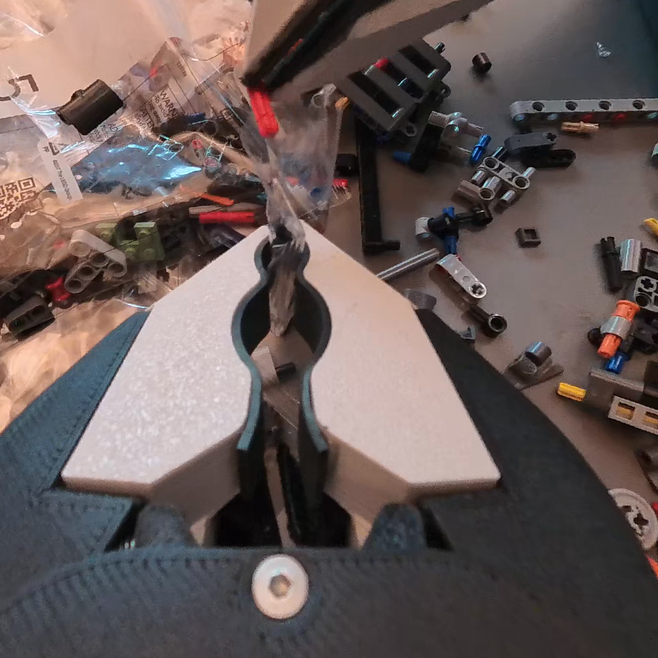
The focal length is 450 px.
Prompt: Of the surface at [218, 155] and the surface at [571, 162], which one is farther from the camera?
[1] the surface at [218, 155]
[2] the surface at [571, 162]
Response: 2

Prompt: In this picture, how far from the camera is the surface at [479, 174]?
[1] 21.2 centimetres
[2] 10.3 centimetres
Response: 1

Prompt: How far away does the surface at [164, 284] sit from the point where this was shot?
[1] 18.0 centimetres
[2] 26.8 centimetres
Response: 1

Prompt: Which one's further back, the surface at [266, 263] or the surface at [467, 87]?
[1] the surface at [266, 263]
[2] the surface at [467, 87]
Response: 2

Prompt: how far away is the surface at [521, 290] from the camera in this shot
[1] 12.4 centimetres
[2] 7.6 centimetres
[3] 33.3 centimetres
[4] 20.3 centimetres
Response: 4

Prompt: dist the surface at [479, 174] to the surface at [467, 87]?
[1] 2.4 centimetres
[2] 6.2 centimetres
[3] 3.8 centimetres
[4] 1.5 centimetres
Response: 2

